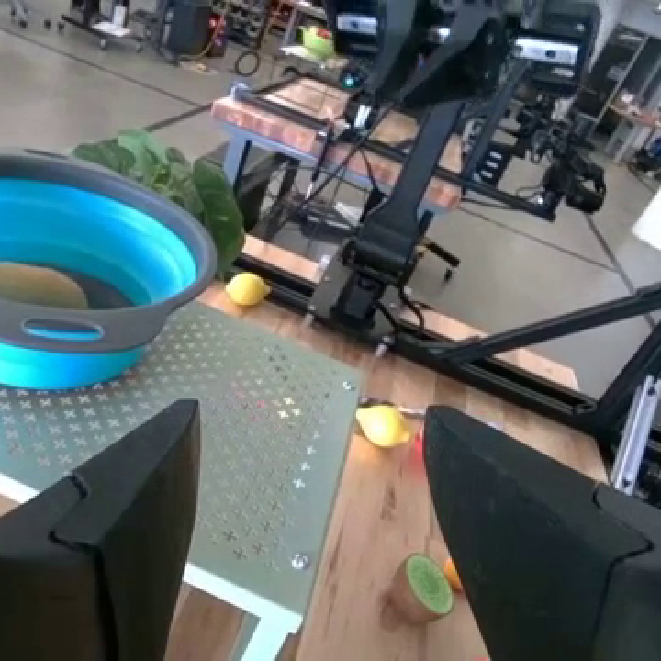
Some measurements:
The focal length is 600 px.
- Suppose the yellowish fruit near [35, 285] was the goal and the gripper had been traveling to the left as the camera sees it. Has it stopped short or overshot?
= stopped short
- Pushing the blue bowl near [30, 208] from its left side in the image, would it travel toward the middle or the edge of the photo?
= the middle
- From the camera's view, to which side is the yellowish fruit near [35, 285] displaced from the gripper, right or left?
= left
